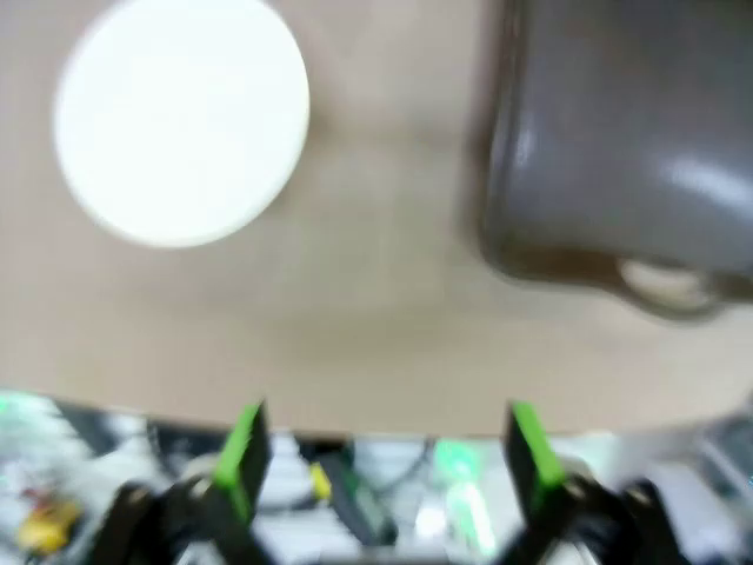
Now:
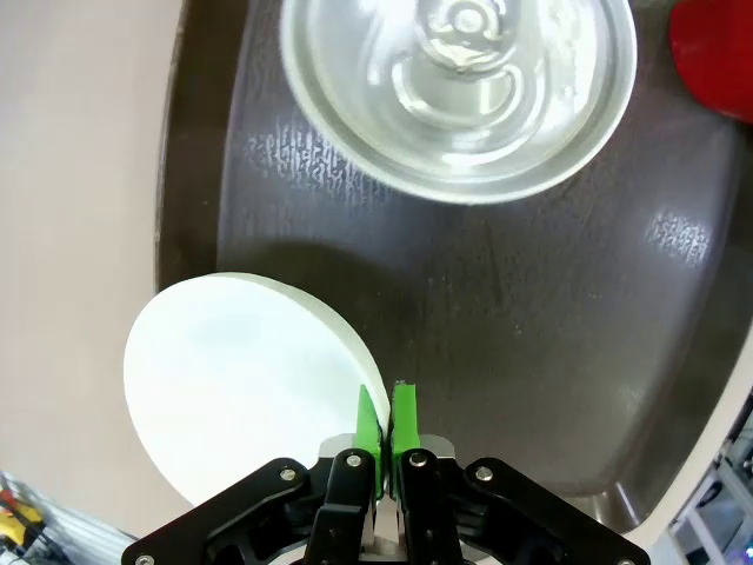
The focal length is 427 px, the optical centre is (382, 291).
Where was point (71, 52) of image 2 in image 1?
out of view
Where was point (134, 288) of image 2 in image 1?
[421, 54]
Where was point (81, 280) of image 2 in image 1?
[344, 49]
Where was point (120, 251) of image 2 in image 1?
[408, 17]
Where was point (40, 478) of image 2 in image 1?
[161, 390]
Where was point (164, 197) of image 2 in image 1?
out of view
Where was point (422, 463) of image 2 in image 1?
on the gripper
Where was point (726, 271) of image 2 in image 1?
out of view
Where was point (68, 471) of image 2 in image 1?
[226, 353]
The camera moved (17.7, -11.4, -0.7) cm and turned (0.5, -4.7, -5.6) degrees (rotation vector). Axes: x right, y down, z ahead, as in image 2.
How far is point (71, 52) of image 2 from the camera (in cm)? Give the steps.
Same point in image 1: out of view, so can't triangulate
Depth by eye ~ 15.5 cm
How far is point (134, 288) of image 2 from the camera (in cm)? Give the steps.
Same point in image 1: (421, 54)
Lens distortion: too large to triangulate
Depth by eye ~ 19.8 cm
